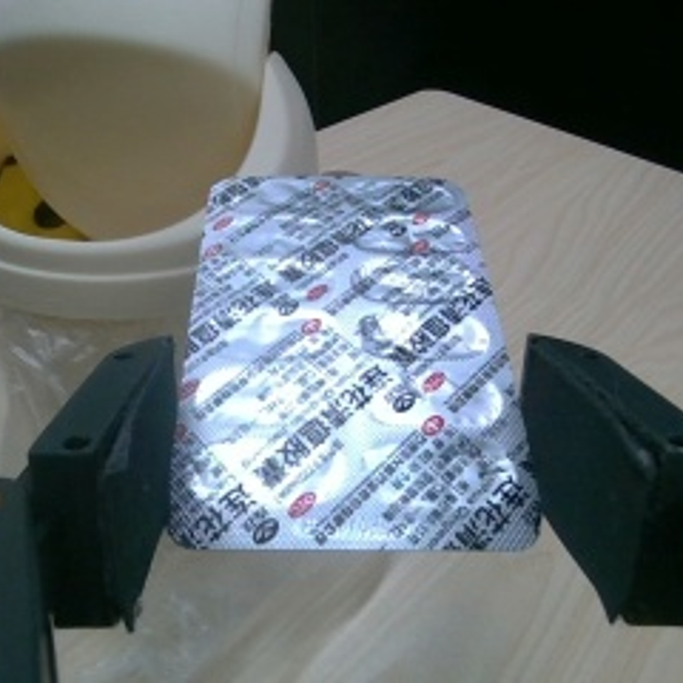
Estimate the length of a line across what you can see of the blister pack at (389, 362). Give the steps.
Real span: about 5.4 cm
Opposite edges: (187, 360), (509, 364)
Span in the image = sqrt((509 - 187)^2 + (364 - 360)^2) = 322 px
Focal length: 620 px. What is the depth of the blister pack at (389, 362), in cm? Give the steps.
Depth = focal length * real span / span in the image = 620 * 5.4 / 322 = 10.4 cm
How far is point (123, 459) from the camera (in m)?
0.07
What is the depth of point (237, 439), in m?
0.09
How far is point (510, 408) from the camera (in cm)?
9.8
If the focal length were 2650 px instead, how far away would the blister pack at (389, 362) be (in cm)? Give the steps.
Depth = focal length * real span / span in the image = 2650 * 5.4 / 322 = 44.4 cm
